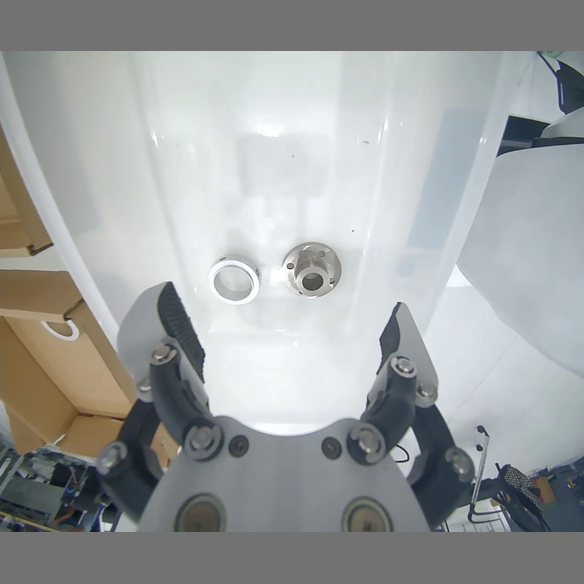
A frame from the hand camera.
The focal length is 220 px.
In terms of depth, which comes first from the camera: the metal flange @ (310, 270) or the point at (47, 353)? The metal flange @ (310, 270) is nearer.
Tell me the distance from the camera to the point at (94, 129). 152 millimetres or so.
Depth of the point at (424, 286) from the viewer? Around 222 millimetres.
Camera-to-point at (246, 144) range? About 157 millimetres.
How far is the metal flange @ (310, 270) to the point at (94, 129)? I'd say 201 millimetres.
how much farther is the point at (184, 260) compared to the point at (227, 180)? Roughly 38 millimetres farther from the camera.
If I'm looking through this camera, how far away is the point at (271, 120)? Maybe 149 millimetres.
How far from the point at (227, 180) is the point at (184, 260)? Estimated: 86 millimetres.
